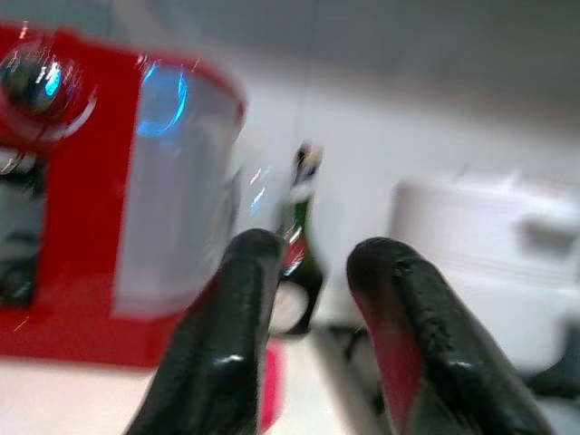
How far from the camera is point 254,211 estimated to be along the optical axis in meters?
0.524

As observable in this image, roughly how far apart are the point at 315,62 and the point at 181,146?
0.301 meters

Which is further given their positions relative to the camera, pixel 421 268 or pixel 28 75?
pixel 28 75

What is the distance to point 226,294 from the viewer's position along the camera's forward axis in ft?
0.219

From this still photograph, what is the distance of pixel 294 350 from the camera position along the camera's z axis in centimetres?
42.3

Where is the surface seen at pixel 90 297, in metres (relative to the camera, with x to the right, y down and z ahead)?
(-0.167, 0.070, 0.305)

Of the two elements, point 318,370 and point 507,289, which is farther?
point 318,370

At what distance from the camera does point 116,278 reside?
1.007ft

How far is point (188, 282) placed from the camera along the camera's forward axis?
0.343 m

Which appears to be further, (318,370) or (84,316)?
(318,370)

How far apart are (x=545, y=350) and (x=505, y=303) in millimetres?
60

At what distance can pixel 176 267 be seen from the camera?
32.8 centimetres

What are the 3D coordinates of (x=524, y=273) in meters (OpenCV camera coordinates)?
(0.201, 0.051, 0.311)

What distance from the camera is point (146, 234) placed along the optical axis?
0.310 metres

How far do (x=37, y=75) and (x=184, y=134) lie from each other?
116 millimetres

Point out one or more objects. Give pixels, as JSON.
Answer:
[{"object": "pink lid", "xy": [269, 389]}]

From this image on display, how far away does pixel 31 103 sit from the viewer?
0.932 feet

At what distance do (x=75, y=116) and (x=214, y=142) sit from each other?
4.46 inches
